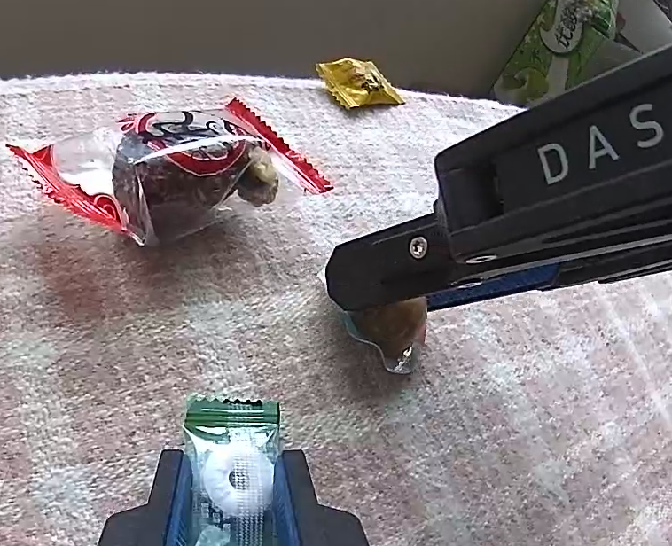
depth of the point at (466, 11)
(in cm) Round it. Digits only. 74
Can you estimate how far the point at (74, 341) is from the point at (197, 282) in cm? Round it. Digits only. 4
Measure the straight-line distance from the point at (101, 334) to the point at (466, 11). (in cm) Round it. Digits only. 78
